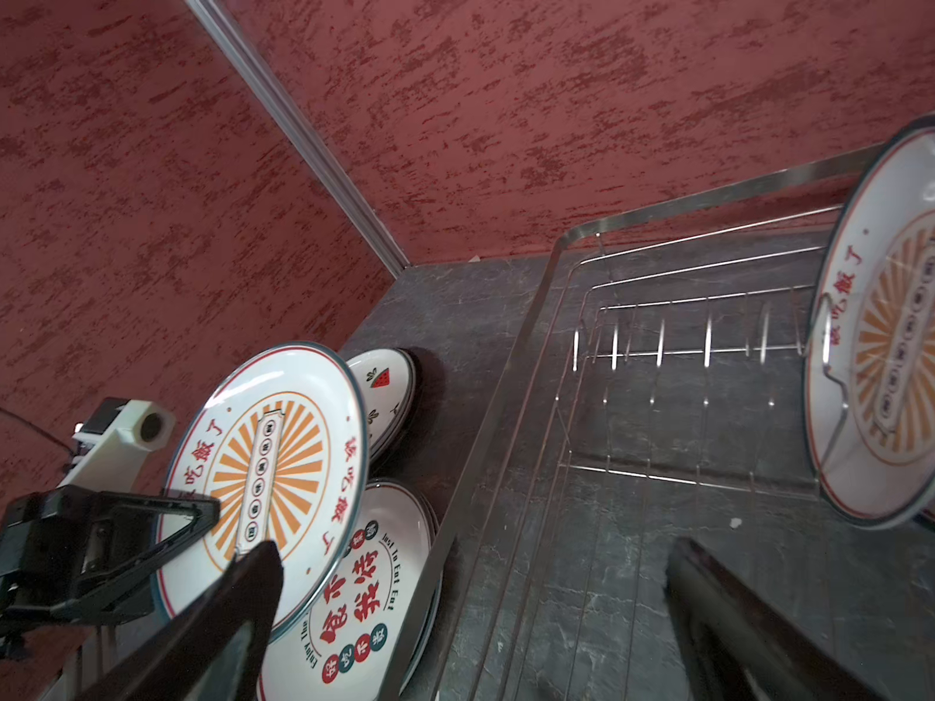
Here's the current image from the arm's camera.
If one sentence says the plate at (920, 271) is not left of centre and another says the plate at (920, 271) is not right of centre, which sentence is wrong, the first or the second?
Answer: the second
Would swinging the camera right bring the dish rack at (640, 441) closer to the middle of the image?
Answer: yes
